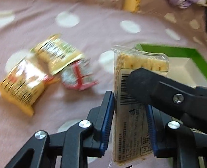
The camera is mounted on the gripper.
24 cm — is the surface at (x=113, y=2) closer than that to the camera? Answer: no
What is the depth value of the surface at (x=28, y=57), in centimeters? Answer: approximately 27.7 cm
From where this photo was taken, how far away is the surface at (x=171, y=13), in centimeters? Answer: approximately 63.4 cm
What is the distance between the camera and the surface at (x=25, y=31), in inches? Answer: approximately 12.3 in
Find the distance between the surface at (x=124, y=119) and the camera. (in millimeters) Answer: approximately 118 mm
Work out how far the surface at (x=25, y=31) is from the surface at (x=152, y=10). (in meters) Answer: approximately 0.553 m
